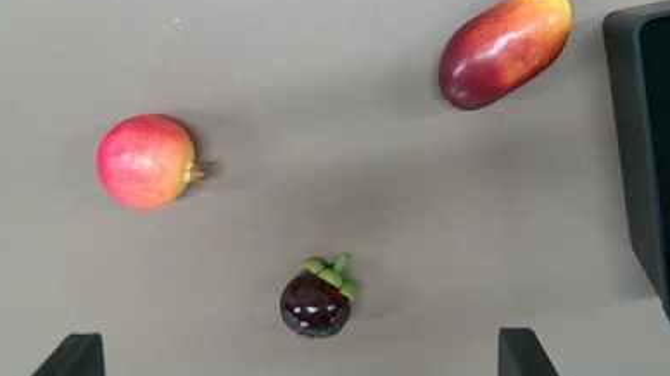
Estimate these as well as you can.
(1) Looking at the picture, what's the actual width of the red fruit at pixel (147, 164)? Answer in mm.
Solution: 77 millimeters
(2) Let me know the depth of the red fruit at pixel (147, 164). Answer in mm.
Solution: 527 millimeters
